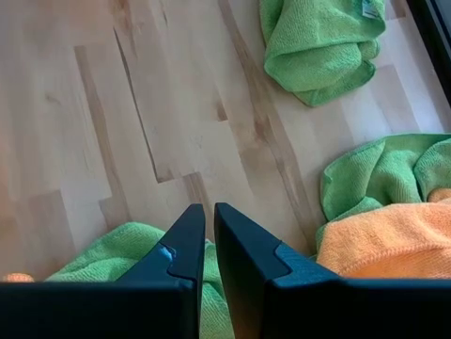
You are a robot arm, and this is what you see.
After spinning the image a full circle, would the orange towel at pixel (406, 240) lie right or left of centre?
right
Panning which way, left or right, would be sensible if you want the orange towel at pixel (406, 240) centred in the shot?
right
